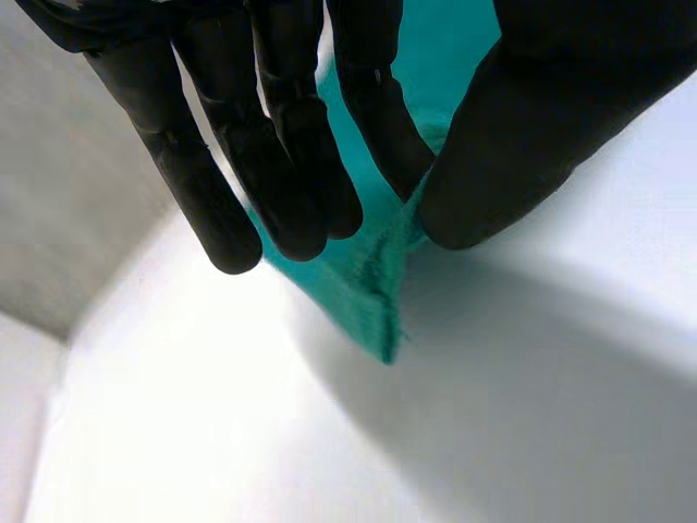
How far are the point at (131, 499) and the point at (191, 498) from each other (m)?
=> 0.059
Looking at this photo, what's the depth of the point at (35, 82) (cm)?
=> 52.5
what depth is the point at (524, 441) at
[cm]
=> 13.7
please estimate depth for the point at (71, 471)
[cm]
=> 31.8
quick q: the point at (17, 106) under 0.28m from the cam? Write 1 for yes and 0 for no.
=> 0
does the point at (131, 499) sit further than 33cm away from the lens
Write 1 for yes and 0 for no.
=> 0
